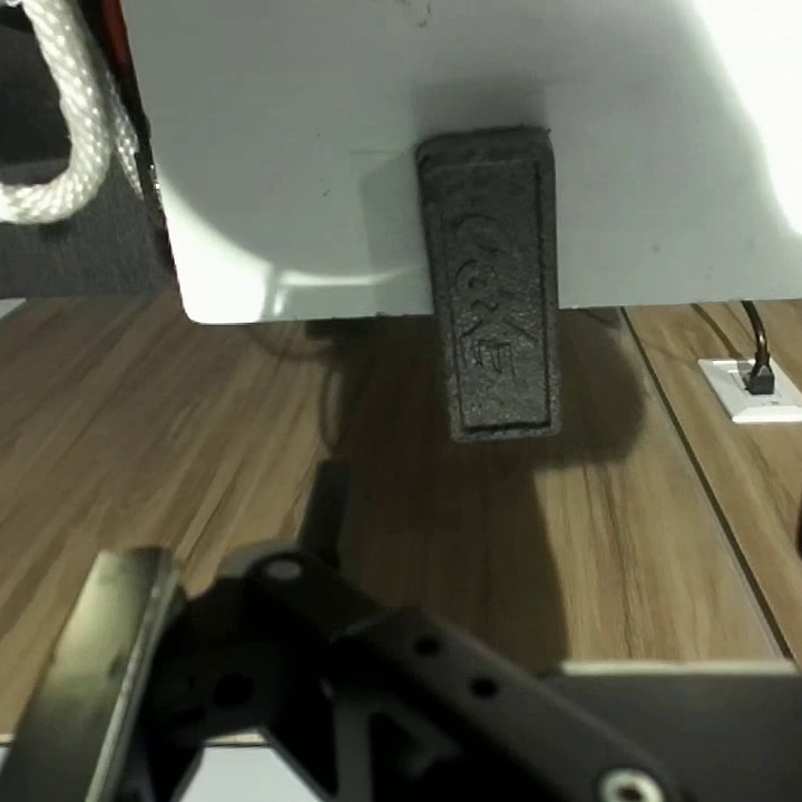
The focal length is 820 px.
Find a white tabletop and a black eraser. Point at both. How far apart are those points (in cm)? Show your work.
White tabletop: at (673, 211), depth ≈ 32.3 cm
Black eraser: at (495, 287), depth ≈ 30.7 cm
Gap in the image plane ≈ 7.9 cm
Depth gap = 32.3 - 30.7 = 1.6 cm
Distance = sqrt(gap in the image plane^2 + depth gap^2) = sqrt(7.9^2 + 1.6^2) = 8.1 cm
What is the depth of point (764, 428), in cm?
76.1
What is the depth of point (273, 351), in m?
1.054
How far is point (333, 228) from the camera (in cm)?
33.9
